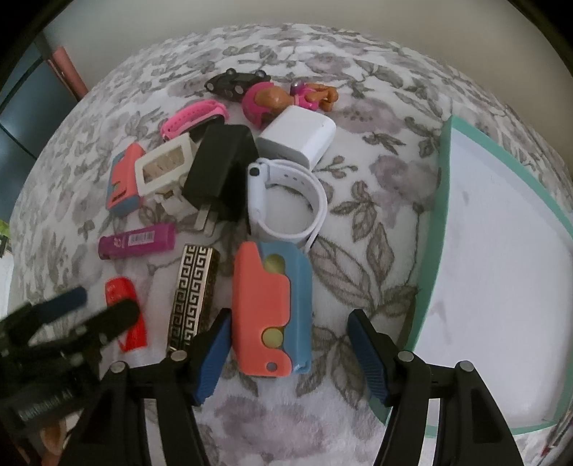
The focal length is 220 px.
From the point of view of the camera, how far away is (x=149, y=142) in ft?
0.634

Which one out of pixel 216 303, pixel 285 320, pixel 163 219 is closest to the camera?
pixel 285 320

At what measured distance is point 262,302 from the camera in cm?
10.5

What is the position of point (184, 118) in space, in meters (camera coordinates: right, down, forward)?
(-0.105, -0.121, 0.192)

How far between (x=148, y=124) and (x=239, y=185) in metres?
0.188

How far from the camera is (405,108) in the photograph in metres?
0.179

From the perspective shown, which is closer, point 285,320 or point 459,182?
point 285,320

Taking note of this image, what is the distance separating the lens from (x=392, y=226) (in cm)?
13.7

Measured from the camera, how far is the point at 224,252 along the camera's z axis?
140 mm

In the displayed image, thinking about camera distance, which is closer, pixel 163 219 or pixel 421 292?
pixel 421 292

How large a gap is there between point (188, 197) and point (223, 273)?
0.052m

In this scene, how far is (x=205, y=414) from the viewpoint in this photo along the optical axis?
0.101 metres

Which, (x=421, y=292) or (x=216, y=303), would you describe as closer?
(x=421, y=292)

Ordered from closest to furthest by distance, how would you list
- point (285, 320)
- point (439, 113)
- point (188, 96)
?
point (285, 320)
point (439, 113)
point (188, 96)

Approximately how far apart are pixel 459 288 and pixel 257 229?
5.45 inches

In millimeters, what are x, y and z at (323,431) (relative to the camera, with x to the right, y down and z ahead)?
(22, 118, 93)

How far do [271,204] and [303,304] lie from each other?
0.073 metres

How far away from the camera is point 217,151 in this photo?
121mm

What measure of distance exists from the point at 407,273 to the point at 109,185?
252mm

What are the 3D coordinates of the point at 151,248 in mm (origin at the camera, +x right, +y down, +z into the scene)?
(-96, 9, 137)

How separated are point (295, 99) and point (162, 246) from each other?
15.3 cm

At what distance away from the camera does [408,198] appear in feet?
0.473

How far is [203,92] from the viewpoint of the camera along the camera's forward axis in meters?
0.216
